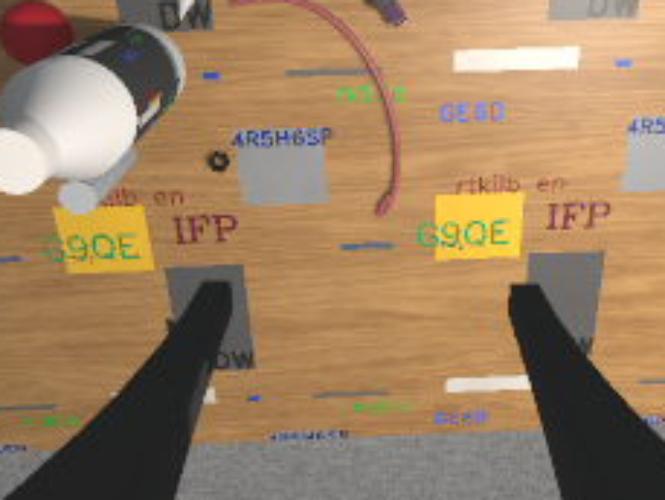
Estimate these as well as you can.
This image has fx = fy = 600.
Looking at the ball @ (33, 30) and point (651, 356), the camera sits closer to the ball @ (33, 30).
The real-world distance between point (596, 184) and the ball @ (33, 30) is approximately 0.393 m.
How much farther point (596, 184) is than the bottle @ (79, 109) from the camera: 0.150 m.
